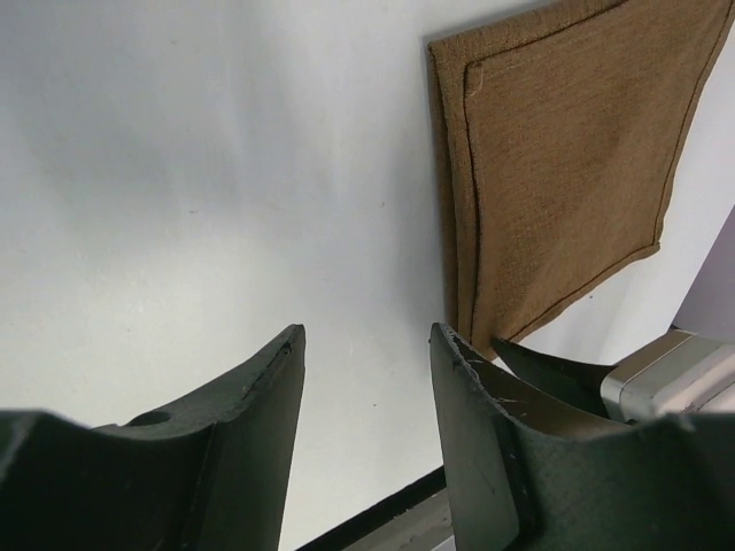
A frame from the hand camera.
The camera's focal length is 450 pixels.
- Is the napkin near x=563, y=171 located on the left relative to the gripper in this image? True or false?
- false
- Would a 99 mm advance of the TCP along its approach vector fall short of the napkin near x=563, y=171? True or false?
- true
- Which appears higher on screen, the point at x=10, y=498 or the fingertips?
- the fingertips
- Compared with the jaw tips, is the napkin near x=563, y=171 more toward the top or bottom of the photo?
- top
